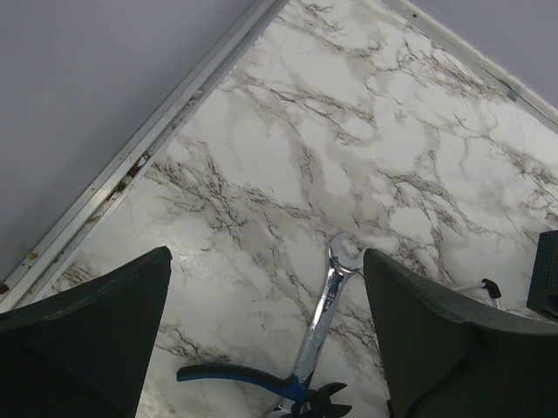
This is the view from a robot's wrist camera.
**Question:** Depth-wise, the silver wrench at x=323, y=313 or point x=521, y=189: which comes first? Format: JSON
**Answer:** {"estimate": "silver wrench at x=323, y=313"}

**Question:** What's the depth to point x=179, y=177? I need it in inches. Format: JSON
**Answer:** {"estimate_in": 13.1}

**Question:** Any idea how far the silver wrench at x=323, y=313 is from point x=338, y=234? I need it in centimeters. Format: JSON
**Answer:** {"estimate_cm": 8.3}

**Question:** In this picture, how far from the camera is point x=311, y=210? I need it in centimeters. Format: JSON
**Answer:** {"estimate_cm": 36.0}

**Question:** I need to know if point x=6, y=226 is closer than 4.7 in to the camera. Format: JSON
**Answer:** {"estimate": false}

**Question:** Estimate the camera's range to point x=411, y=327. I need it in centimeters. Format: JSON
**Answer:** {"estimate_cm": 9.5}

